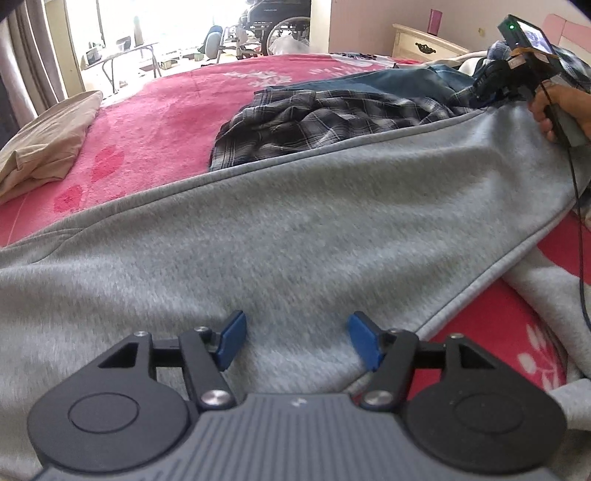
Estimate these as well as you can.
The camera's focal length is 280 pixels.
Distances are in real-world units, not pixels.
Prompt: distance the point at [286, 341] and the point at [406, 159]
Use a full sentence.
Response: The segment joining the point at [286, 341] and the point at [406, 159] has a length of 6.5 in.

Prompt: Quick one: depth of the point at [126, 453]? Use a full sentence.
Response: In camera coordinates, the point at [126, 453] has a depth of 1.4 in.

Prompt: Estimate depth: the point at [137, 93]. Use a full sentence.
Response: The camera is separated from the point at [137, 93] by 15.6 in.

Prompt: Pick the farther one: the point at [406, 159] or the point at [82, 291]. Use a full sentence.
Response: For the point at [406, 159] versus the point at [82, 291], the deeper object is the point at [406, 159].

Prompt: Less than 3 in from the camera: is that where the point at [90, 285] is?
Response: No.

Prompt: Need to know how much deeper the point at [248, 245] is than the point at [286, 341]. Use a full sentence.
Response: Relative to the camera, the point at [248, 245] is deeper than the point at [286, 341] by 1.3 in.

